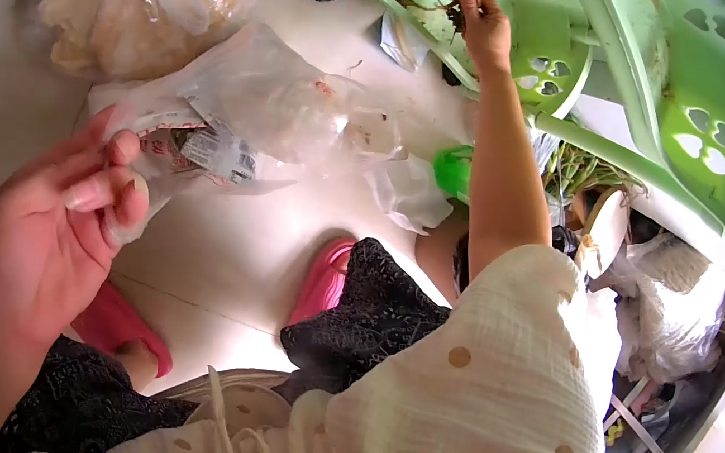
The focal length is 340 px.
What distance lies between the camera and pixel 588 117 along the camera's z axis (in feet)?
1.617

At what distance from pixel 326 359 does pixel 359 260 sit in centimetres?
12.2

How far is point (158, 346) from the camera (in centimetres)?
49.5

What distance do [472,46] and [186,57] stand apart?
335 millimetres

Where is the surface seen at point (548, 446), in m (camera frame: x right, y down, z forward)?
(0.106, 0.110, 0.136)

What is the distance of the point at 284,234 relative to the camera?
21.42 inches

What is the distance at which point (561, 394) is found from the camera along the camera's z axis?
16.5cm

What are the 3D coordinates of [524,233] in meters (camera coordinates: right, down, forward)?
(0.156, 0.003, 0.303)

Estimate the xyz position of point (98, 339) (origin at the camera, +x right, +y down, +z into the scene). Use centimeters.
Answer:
(-41.2, 16.9, 39.9)

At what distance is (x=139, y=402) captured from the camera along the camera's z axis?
0.249 meters

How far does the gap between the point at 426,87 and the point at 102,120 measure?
0.489 metres

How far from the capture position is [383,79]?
502 mm

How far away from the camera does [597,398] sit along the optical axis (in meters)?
0.385

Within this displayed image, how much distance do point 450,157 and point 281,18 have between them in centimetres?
34.7

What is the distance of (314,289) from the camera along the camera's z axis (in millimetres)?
606

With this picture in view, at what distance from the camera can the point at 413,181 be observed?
0.592 meters
